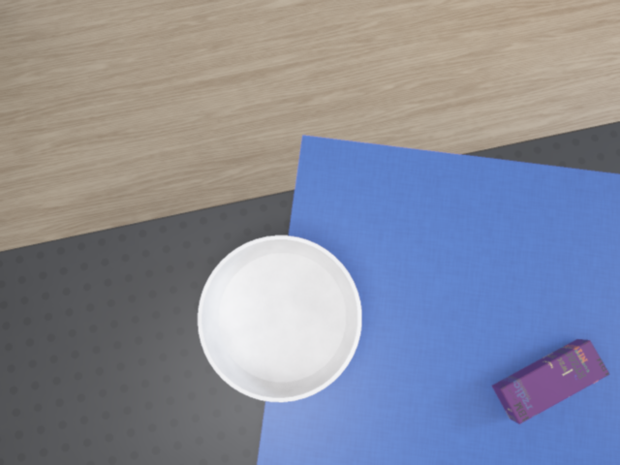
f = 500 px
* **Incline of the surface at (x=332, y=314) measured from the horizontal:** 0°
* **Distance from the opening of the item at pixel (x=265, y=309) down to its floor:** 3.7 centimeters
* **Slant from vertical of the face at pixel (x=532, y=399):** 90°
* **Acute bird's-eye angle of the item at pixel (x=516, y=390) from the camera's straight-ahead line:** 62°
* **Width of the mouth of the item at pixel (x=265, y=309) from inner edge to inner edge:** 11.9 centimeters
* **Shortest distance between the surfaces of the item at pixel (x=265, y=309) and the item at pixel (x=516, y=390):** 11.9 centimeters
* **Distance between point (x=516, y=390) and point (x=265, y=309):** 20.9 centimeters
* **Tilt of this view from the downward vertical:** 9°
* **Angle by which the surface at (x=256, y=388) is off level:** 83°
